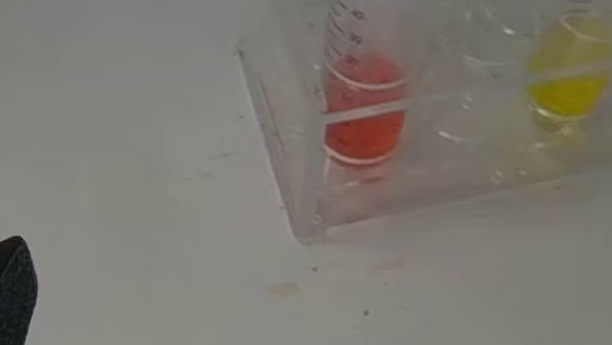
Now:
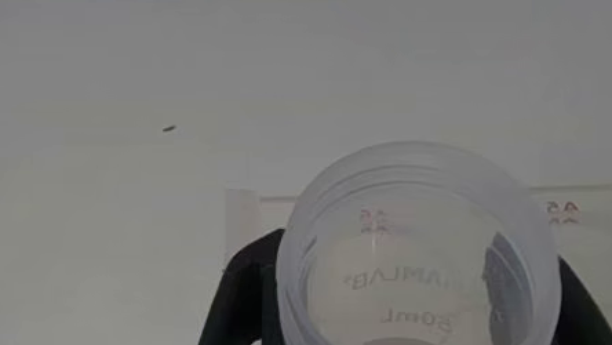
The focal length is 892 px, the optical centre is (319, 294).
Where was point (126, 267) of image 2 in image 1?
out of view
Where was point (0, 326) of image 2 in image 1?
[59, 35]
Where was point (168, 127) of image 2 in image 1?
out of view
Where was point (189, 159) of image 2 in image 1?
out of view
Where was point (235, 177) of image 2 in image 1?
out of view
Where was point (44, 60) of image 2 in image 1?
out of view
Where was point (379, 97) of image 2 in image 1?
out of view
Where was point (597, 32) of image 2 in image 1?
out of view
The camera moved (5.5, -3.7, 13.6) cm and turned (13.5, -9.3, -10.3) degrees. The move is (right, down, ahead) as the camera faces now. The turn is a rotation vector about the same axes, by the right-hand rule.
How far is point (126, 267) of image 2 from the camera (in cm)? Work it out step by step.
Match in image 1: out of view, so can't triangulate
Depth by eye ~ 25.2 cm
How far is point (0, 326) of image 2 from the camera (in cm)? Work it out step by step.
Match in image 1: (59, 35)
Lens distortion: small
Without the rotation = (59, 35) rotated by (-13.5, 9.3, 10.3) degrees = (246, 229)
Disparity in x = 246 - 0 = 246 px
Pixels from centre = 246 - 319 = -73 px
Depth = (focal length * move right - pixels from centre * move ahead) / disparity = (892 * 5.5 - (-73) * 13.6) / 246 = (4906 - (-992.8)) / 246 = 5898.8 / 246 = 24.0 cm
